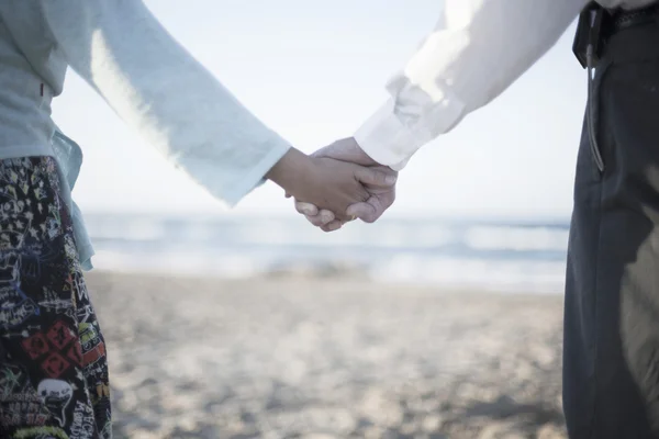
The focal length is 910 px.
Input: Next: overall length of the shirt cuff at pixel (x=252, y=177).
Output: About 0.4 ft
